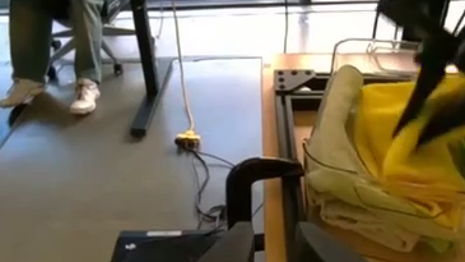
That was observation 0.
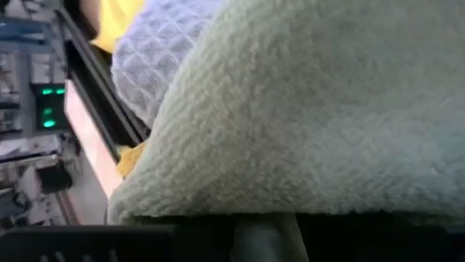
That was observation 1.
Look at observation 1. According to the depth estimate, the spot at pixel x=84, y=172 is 2.95 metres from the camera.
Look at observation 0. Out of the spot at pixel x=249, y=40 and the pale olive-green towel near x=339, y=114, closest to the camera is the pale olive-green towel near x=339, y=114.
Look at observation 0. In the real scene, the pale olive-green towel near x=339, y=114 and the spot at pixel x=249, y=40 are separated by 2.49 metres, point to point.
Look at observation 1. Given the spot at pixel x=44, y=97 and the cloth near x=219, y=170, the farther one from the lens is the spot at pixel x=44, y=97.
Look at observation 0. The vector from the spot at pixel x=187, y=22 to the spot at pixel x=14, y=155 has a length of 1.64 metres.
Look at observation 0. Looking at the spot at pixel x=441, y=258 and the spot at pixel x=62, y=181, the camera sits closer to the spot at pixel x=441, y=258.
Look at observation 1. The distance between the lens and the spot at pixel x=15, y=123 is 2.66 metres.
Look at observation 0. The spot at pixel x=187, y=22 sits 3.09 metres from the camera.
